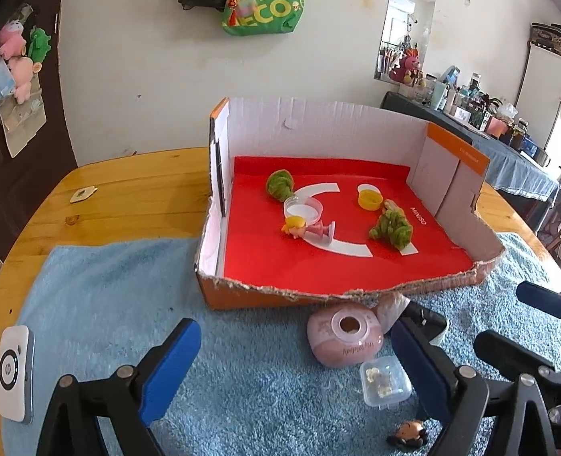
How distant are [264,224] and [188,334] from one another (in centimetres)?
16.2

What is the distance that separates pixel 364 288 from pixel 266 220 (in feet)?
0.40

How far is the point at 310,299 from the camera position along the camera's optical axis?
0.14 m

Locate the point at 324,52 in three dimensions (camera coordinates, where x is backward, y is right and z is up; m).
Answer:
(-0.987, 0.197, 0.886)

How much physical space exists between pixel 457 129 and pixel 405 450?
3.253 ft

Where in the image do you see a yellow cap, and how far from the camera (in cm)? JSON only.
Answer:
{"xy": [369, 200], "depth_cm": 28.3}

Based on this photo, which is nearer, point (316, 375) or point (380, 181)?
point (316, 375)

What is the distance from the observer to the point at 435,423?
0.10 meters

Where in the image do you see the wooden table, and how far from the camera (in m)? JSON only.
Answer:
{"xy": [127, 190], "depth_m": 0.311}

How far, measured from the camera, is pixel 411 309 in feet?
0.48

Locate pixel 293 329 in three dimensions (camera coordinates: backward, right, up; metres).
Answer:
(-0.166, 0.009, -0.073)

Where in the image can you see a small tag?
(82,194)

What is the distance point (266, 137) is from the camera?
0.29 meters

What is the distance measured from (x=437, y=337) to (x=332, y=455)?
4.40 inches

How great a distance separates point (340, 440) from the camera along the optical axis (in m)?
0.10

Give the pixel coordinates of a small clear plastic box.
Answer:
(385, 380)

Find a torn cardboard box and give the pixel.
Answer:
(447,282)

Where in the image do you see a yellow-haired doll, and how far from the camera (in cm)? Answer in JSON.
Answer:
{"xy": [307, 228], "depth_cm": 22.9}

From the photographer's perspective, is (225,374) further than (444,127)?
No

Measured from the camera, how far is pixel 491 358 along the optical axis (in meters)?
0.08

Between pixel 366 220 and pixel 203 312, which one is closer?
pixel 203 312

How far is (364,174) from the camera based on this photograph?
33.6cm

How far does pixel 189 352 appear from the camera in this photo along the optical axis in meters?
0.09
